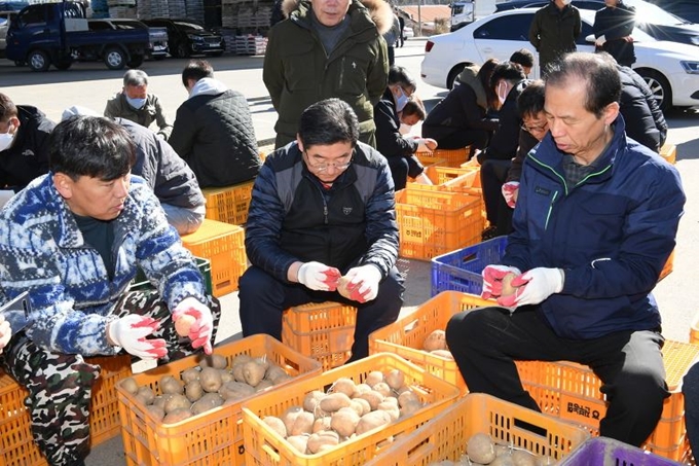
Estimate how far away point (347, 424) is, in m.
2.658
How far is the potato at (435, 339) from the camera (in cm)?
340.0
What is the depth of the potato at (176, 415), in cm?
277.0
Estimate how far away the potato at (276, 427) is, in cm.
263.5
